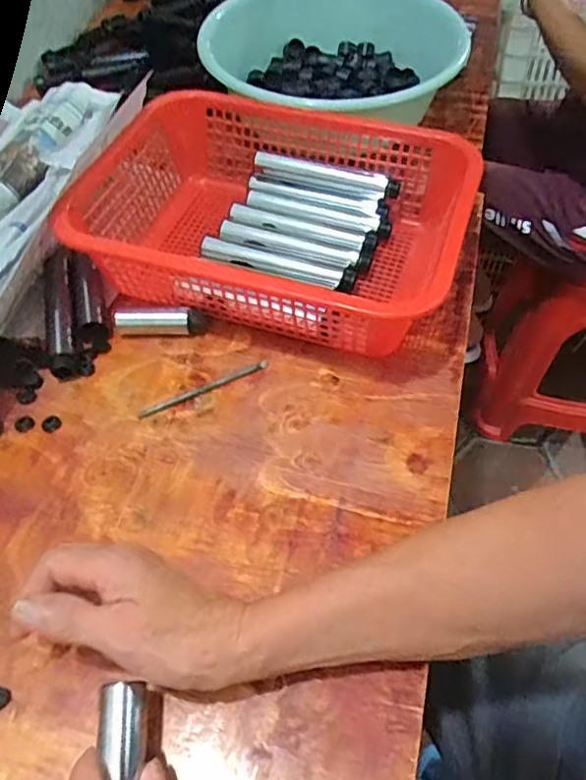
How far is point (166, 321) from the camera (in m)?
0.538
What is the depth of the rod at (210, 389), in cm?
51.6
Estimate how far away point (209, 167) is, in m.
0.519
